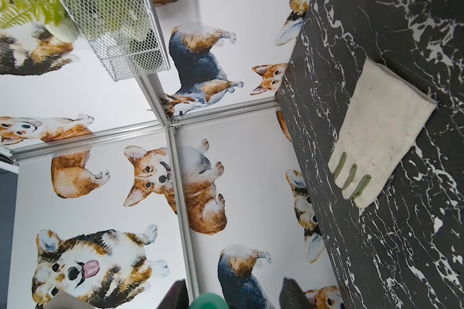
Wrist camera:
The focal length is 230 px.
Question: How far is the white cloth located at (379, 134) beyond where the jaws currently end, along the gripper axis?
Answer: approximately 29.3 centimetres

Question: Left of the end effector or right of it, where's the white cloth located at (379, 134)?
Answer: right

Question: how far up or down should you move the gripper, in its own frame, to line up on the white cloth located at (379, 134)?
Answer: down 4.7 centimetres

